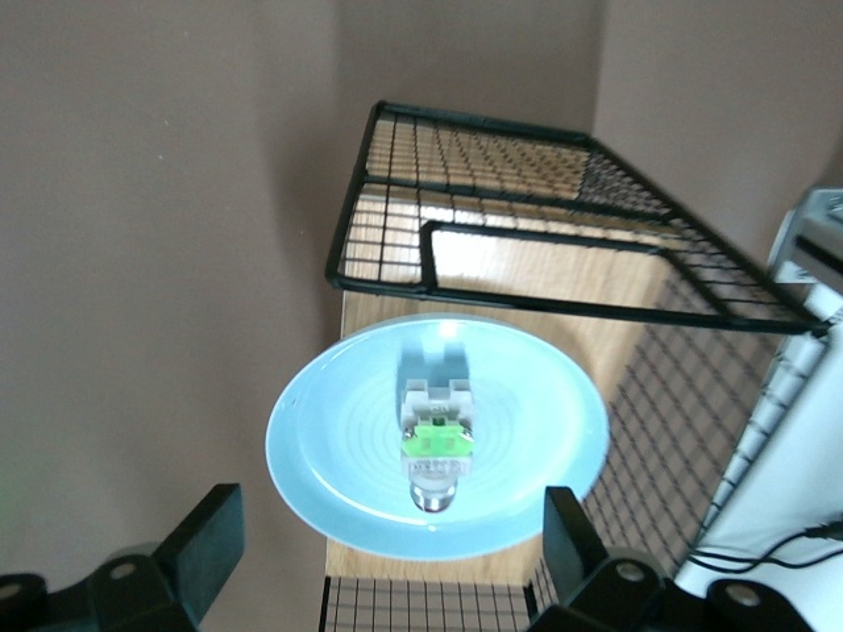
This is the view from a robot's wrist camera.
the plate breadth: 7.1 in
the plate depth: 11.4 in
